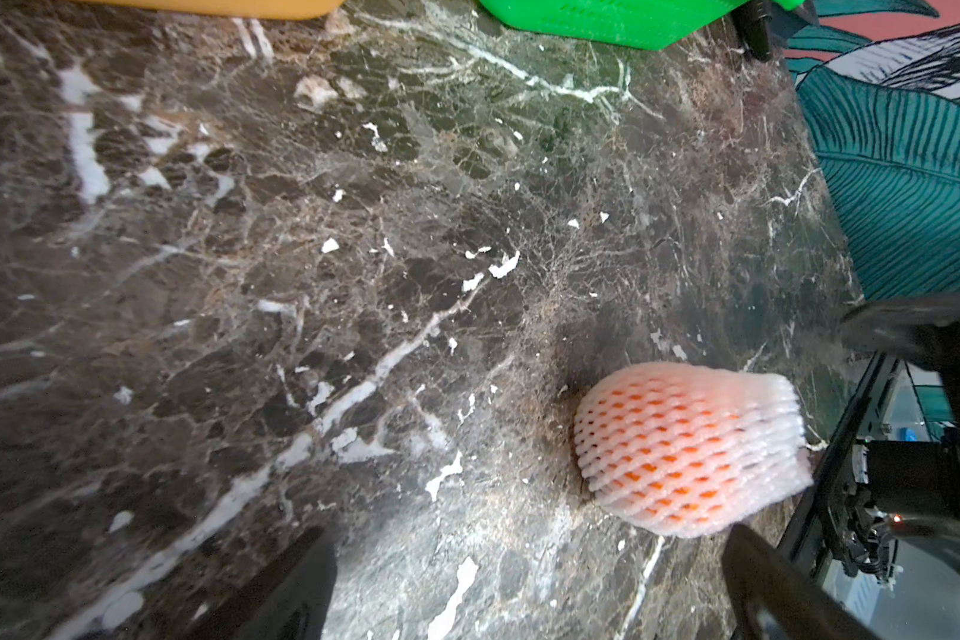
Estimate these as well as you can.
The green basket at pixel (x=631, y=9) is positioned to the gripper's right.
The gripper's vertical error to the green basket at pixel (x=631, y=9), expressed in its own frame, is 134 millimetres up.
